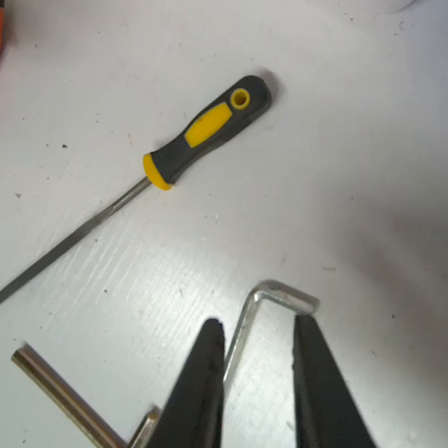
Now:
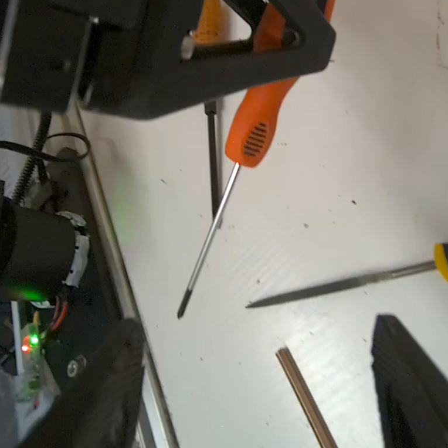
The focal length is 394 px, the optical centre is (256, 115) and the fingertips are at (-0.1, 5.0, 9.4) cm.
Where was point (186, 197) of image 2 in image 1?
out of view
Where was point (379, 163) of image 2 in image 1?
[82, 93]
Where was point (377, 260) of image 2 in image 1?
[100, 199]
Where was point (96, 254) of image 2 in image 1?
out of view
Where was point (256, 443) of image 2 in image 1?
out of view
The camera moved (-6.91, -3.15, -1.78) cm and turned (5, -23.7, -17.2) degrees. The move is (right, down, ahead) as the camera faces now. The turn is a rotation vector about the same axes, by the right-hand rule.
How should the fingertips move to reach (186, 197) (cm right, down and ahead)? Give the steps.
In image 1: out of view, so can't triangulate
Estimated depth ≈ 29.7 cm
Right of the camera ≈ -5.3 cm
Down from the camera ≈ 5.8 cm
Offset = (right, down, depth) − fingertips = (-5.3, 5.8, 29.7) − (-0.1, 5.0, 9.4) = (-5.2, 0.8, 20.3) cm
Is that point where the fingertips would close? no
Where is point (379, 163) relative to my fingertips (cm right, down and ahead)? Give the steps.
In image 1: (82, 93)
Lens distortion: small
With the camera's turn undone = (82, 93) rotated by (-5, 23.7, 17.2) degrees = (261, 105)
Shift in x = 261 − 379 = -118 px
Pixels from centre = 261 − 256 = 5 px
Depth = (focal length × move right − pixels from centre × move ahead) ÷ shift = (394 × (-6.91) − 5 × (-1.78)) ÷ (-118) = (-2722.54 − (-8.9)) ÷ (-118) = -2713.64 ÷ (-118) = 23.0 cm
Right of the camera ≈ 7.1 cm
Down from the camera ≈ 2.6 cm
Offset = (right, down, depth) − fingertips = (7.1, 2.6, 23.0) − (-0.1, 5.0, 9.4) = (7.2, -2.4, 13.6) cm
Is that point where the fingertips would close? no
